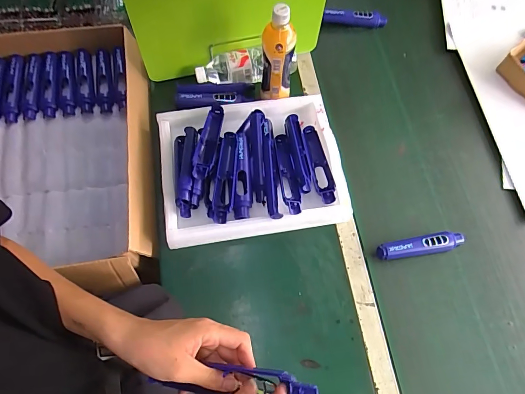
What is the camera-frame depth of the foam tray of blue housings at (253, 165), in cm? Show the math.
Edge pixels: (162, 183), (340, 156)
True span parallel to the image plane ≈ 36.1 cm
Span in pixels = √((340 - 162)² + (183 - 156)²) = 180 px
Focal length ≈ 350 px
Distance from the camera = focal length · true span / span in pixels = 350 · 36.1 / 180 = 70.2 cm
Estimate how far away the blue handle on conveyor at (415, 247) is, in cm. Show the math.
Edge pixels: (376, 255), (464, 237)
True span parallel to the image plane ≈ 17.4 cm
Span in pixels = √((464 - 376)² + (255 - 237)²) = 90 px
Distance from the camera = focal length · true span / span in pixels = 350 · 17.4 / 90 = 67.7 cm
